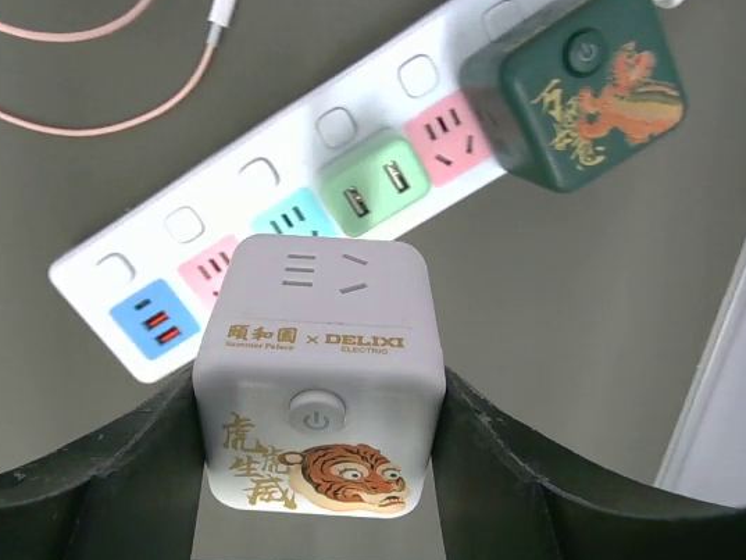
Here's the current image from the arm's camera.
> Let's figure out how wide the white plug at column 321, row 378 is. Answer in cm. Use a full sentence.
Side to side, the width of the white plug at column 321, row 378 is about 5.3 centimetres.
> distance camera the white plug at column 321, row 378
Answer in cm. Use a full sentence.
The distance between the lens and the white plug at column 321, row 378 is 11.4 centimetres.
